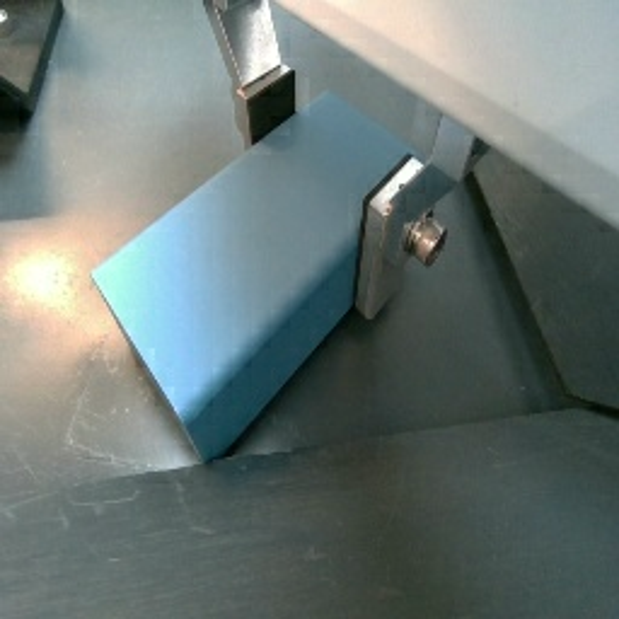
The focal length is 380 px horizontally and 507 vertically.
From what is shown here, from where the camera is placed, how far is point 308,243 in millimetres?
119

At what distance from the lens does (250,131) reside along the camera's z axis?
14.5 cm

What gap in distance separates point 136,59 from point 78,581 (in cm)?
20.1

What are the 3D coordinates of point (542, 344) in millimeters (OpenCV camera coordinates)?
(90, 10, 140)

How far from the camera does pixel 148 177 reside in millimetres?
170

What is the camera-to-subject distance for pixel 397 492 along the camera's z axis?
0.297ft

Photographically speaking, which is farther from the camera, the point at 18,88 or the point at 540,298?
the point at 18,88

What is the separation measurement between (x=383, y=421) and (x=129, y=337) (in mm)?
82

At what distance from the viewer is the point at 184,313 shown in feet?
0.36

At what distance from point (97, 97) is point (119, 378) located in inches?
4.92

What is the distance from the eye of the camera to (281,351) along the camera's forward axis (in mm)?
117

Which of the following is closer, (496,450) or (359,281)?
(496,450)

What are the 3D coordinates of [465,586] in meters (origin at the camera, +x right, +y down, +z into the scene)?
(0.029, 0.037, 0.067)

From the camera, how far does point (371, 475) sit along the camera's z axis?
9.7cm

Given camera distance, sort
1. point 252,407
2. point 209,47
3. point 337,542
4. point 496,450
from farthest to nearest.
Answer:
point 209,47
point 252,407
point 496,450
point 337,542

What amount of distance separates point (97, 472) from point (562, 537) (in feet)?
0.40

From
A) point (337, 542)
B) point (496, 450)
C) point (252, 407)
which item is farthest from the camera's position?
point (252, 407)

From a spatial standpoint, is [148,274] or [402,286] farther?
[402,286]

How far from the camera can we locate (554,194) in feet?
0.45

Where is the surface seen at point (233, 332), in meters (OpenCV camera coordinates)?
(-0.019, 0.005, 0.106)

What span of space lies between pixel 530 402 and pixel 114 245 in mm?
164

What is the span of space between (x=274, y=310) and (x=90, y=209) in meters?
0.10

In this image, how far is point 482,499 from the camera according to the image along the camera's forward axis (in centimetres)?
8.6
